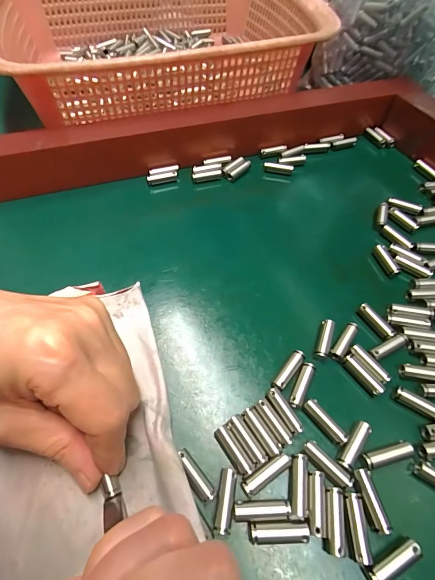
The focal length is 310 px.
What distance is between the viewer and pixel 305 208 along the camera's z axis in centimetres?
44.1

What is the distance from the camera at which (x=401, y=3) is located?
0.253 meters

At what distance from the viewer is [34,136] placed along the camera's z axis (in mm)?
227

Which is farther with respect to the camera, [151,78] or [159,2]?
[159,2]

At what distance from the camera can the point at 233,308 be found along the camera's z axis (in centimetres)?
54.0

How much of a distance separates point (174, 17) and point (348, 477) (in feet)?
1.616

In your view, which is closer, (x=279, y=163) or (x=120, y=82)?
(x=120, y=82)

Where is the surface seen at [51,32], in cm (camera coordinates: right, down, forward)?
(-18.6, -28.9, 34.8)

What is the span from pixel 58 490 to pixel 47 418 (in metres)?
0.036

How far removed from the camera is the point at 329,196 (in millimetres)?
411

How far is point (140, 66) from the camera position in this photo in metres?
0.227

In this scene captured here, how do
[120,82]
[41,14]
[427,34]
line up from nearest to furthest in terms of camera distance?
[120,82], [427,34], [41,14]

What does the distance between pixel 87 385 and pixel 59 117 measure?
239 millimetres

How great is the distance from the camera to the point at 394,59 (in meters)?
0.282

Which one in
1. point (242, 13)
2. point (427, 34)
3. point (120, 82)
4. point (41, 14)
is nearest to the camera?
point (120, 82)

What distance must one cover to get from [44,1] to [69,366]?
41.3 centimetres

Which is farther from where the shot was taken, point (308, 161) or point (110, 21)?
point (110, 21)

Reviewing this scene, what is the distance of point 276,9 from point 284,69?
12.4 cm

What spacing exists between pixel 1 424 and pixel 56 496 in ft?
0.145

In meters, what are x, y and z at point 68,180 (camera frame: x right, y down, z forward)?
(-0.119, -0.088, 0.248)

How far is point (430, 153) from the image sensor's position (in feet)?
0.881

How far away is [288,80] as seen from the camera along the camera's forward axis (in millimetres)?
286

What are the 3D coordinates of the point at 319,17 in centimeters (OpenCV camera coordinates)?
(9.2, -24.4, 27.8)
